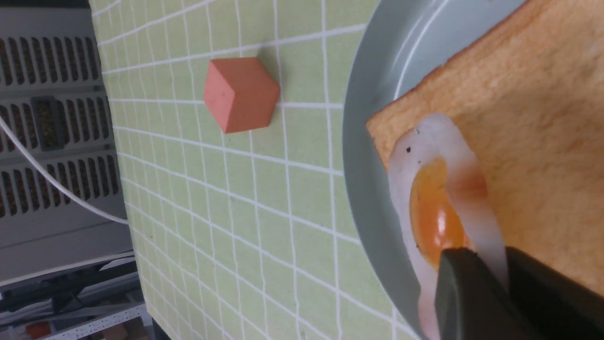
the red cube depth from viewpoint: 0.271 meters
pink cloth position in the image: no pink cloth in view
